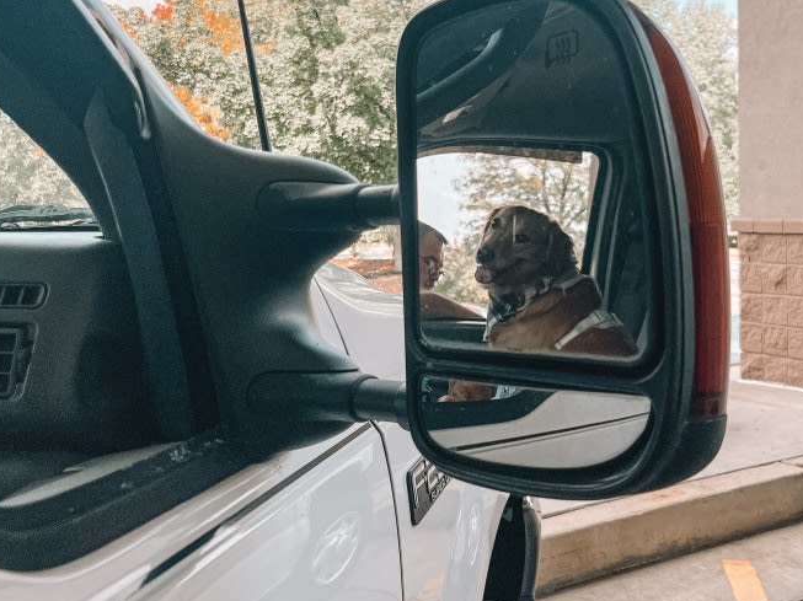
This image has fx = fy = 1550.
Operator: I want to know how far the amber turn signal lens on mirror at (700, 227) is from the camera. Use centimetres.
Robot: Looks like 101.6 cm.
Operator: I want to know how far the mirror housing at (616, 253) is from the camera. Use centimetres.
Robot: Looks like 103.8 cm.
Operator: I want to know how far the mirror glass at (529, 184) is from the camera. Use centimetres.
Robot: Looks like 109.8 cm.
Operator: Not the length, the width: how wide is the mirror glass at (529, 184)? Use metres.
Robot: It measures about 0.157 m.
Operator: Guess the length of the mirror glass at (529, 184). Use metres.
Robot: Roughly 0.247 m at its longest.
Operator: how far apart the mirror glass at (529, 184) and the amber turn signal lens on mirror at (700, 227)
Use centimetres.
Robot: Around 13.9 cm, point to point.
